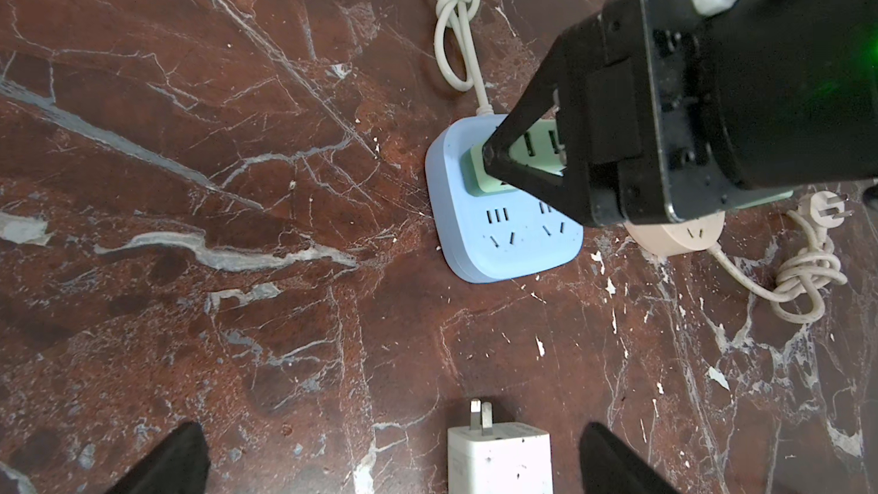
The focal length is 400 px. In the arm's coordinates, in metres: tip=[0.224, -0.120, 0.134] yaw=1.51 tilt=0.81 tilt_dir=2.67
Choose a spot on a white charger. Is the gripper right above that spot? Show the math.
White charger: at (500, 457)
Going straight down, the gripper lands at: (300, 389)
Gap right in the picture ≈ 0.100 m
Gap up in the picture ≈ -0.033 m
Picture right, in the arm's axes = (cos(yaw), sin(yaw)) = (cos(1.51), sin(1.51)) = (0.061, 0.998)
Picture up, in the arm's axes = (-sin(yaw), cos(yaw)) = (-0.998, 0.061)
Move = gap right * picture right + gap up * picture up = 0.100 * (0.061, 0.998) + (-0.033) * (-0.998, 0.061) = (0.039, 0.098) m
New position = tip + move = (0.224, -0.120) + (0.039, 0.098) = (0.263, -0.022) m
Length of the move = sqrt(0.039^2 + 0.098^2) = 0.105 m
Lined up (within 0.02 m)? 0.105 >= 0.02, so no
